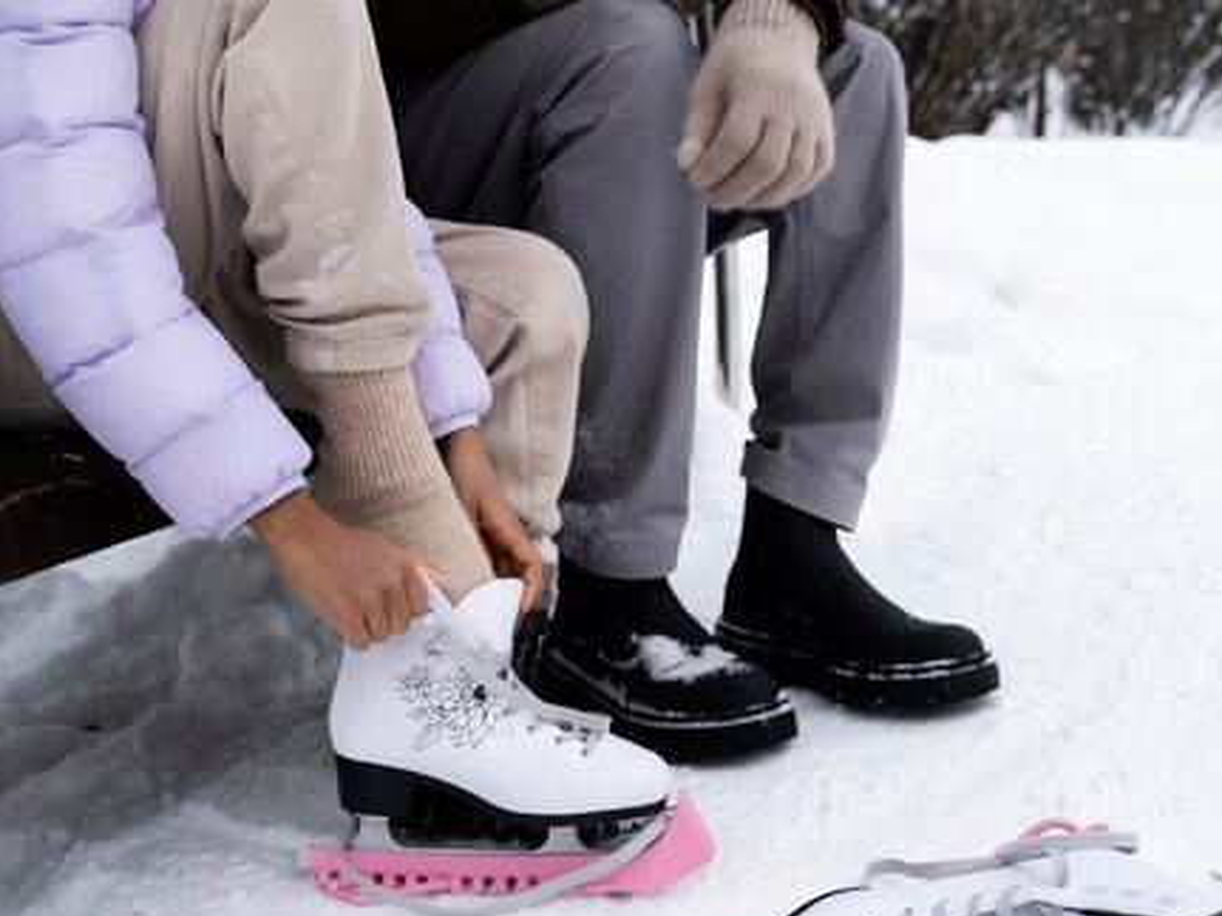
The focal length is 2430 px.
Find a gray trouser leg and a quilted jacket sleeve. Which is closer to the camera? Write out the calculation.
Gray trouser leg: at (834, 299), depth ≈ 215.3 cm
Quilted jacket sleeve: at (443, 347), depth ≈ 177.4 cm
Compare the depths: 177.4 < 215.3
Answer: quilted jacket sleeve
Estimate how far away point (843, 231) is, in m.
2.140
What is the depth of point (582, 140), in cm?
198.9
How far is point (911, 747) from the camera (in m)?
2.008
